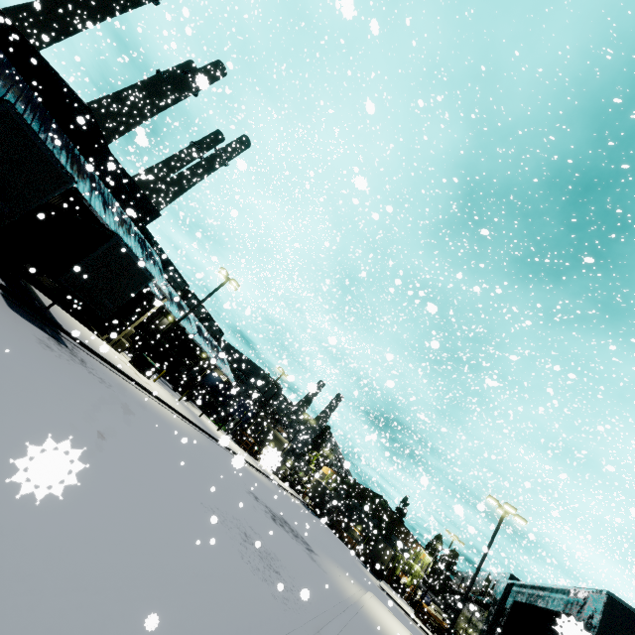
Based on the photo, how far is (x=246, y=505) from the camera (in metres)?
15.7

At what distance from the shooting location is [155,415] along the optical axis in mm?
16375

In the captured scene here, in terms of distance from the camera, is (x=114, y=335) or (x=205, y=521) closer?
(x=114, y=335)

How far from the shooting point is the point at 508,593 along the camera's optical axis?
499 inches

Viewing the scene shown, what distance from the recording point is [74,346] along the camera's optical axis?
14.8 metres

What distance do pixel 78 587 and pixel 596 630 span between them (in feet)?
31.3

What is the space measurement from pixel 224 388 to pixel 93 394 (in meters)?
39.8

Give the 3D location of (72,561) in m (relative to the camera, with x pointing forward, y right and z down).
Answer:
(4.11, -3.16, 3.15)

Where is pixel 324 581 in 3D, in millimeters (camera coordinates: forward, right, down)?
(15297, 359, 12739)

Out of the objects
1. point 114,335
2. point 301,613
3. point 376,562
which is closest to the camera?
point 114,335

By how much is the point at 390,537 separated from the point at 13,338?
6536 cm

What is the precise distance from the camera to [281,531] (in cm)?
1723

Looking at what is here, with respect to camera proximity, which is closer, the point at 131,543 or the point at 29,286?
the point at 131,543

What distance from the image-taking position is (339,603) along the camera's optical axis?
13555 millimetres

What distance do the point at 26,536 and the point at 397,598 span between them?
160 feet

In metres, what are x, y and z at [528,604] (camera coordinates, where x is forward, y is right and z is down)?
(10.53, 6.99, 9.53)

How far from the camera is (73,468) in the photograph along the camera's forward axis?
83 cm

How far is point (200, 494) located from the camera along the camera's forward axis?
36.4ft

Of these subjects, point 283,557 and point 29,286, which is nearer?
point 283,557

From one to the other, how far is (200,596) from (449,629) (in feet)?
67.8

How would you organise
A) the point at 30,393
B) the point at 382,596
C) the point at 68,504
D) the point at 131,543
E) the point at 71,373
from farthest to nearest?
the point at 382,596 → the point at 71,373 → the point at 30,393 → the point at 131,543 → the point at 68,504

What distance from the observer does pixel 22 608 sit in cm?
311

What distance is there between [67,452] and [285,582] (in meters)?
8.20
